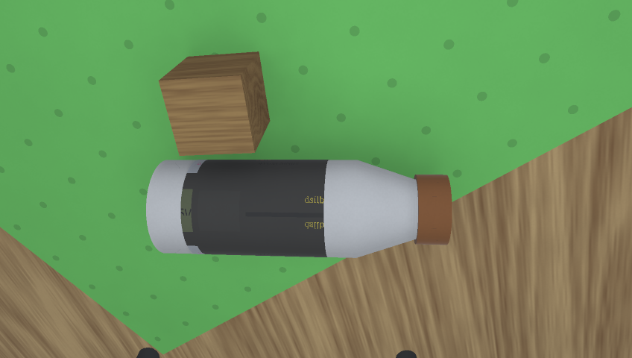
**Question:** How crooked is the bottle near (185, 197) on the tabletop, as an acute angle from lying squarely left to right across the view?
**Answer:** 3 degrees

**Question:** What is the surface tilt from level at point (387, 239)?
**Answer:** 23 degrees

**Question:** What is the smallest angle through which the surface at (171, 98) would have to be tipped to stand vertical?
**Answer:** 90 degrees

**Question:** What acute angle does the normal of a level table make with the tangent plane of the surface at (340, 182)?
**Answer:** 26 degrees

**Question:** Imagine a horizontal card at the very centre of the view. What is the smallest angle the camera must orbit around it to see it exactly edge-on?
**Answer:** 59 degrees

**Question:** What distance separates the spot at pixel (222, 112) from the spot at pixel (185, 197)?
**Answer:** 4.0 centimetres

